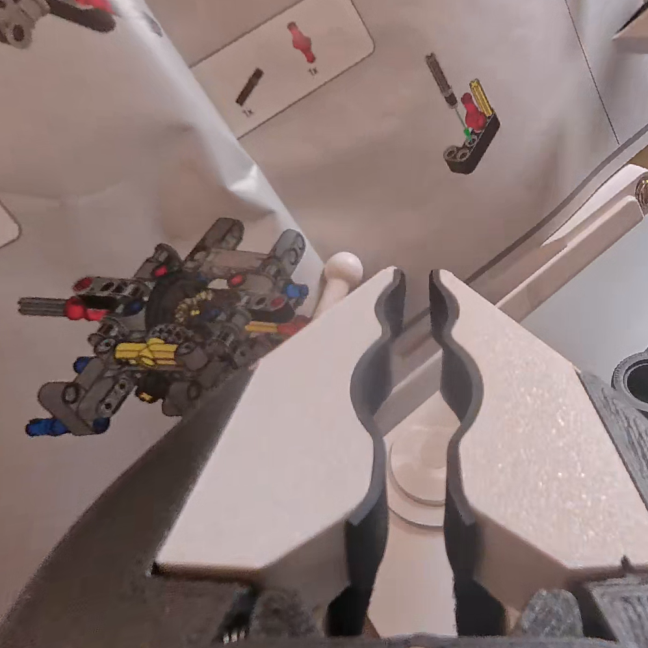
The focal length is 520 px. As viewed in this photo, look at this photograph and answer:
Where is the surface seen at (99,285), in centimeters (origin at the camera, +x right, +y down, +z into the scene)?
(-4.7, -0.9, 12.6)

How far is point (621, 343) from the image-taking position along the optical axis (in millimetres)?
312

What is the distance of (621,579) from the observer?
0.189ft

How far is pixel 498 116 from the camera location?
155 mm

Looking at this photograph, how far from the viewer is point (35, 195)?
118 millimetres

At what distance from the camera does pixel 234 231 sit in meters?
0.135

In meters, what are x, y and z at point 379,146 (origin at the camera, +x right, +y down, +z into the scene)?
(0.018, -0.050, 0.147)

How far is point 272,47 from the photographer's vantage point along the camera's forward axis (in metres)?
0.136

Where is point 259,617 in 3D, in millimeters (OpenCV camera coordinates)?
(-6, 33, 61)

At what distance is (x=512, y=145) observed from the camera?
15.7 cm

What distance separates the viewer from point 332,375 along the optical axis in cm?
9.6

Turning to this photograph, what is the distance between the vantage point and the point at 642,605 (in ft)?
0.178
